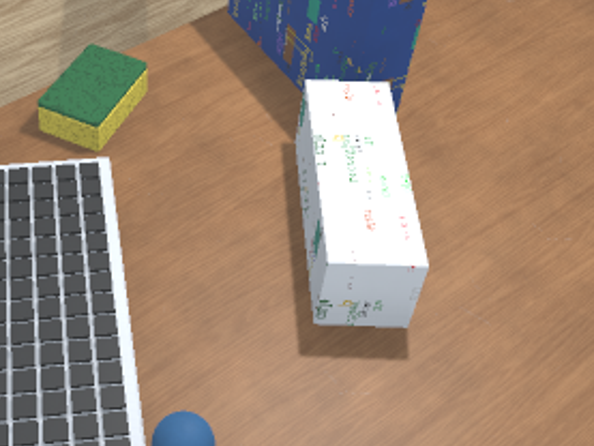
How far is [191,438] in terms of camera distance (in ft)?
1.880

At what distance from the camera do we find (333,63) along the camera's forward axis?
79.7cm

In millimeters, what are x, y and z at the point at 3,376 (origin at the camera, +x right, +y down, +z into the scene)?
(-193, 102, 605)

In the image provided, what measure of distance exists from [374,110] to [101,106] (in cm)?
22.3

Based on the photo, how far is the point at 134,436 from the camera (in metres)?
0.595

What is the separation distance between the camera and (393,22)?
75.1 cm

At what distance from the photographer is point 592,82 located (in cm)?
91.8

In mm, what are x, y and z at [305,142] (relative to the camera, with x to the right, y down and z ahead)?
(7, -64, 753)

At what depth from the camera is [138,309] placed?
67.6 centimetres

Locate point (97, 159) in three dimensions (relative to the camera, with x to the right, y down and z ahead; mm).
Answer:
(-163, -51, 752)

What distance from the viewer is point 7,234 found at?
0.688m

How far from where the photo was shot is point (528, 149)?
84.4cm

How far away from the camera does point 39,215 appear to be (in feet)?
2.298
